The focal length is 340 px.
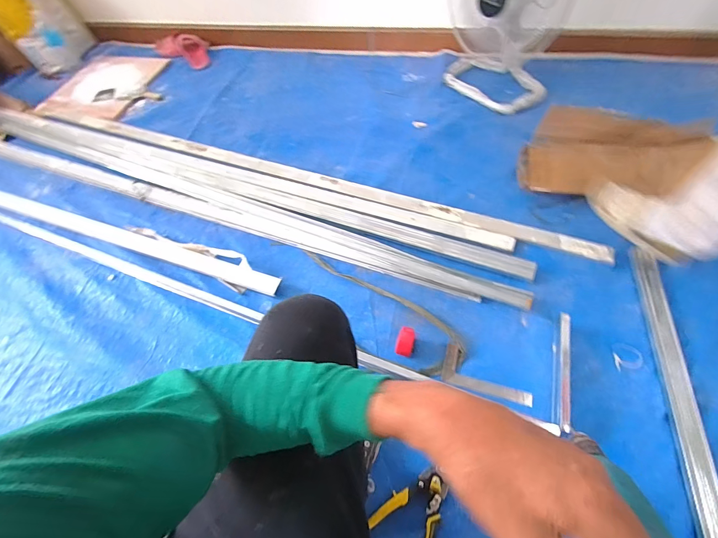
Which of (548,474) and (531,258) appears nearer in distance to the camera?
(548,474)

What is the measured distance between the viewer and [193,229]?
1093 millimetres

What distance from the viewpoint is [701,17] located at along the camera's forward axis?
1.341 meters

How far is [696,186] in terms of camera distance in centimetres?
76.3

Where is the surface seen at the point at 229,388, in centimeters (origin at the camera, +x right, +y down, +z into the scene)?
(-11.2, 10.3, 29.3)

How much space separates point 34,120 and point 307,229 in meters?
1.282

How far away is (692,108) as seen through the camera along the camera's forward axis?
1.227m

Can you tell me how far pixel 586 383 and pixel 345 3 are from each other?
6.546 ft

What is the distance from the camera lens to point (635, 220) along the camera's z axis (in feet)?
2.724

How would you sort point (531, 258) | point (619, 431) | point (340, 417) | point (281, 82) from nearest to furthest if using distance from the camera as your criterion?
point (340, 417) < point (619, 431) < point (531, 258) < point (281, 82)

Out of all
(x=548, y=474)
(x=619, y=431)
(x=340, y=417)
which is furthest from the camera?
(x=619, y=431)

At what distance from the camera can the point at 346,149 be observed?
49.44 inches

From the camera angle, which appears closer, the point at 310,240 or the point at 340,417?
the point at 340,417

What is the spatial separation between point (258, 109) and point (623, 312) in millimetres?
1440

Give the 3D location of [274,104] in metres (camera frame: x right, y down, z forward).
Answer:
(-0.353, -0.686, 1.431)

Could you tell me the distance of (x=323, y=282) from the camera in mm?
966

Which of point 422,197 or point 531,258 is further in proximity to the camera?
point 422,197

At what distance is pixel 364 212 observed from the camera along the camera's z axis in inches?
42.04

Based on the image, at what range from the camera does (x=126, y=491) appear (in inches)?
7.69

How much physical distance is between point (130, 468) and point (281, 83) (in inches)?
63.16

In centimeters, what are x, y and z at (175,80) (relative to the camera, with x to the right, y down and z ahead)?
(-81.5, -83.8, 153.1)

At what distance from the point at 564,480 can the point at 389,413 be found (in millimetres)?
108

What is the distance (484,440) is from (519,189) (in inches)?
40.42
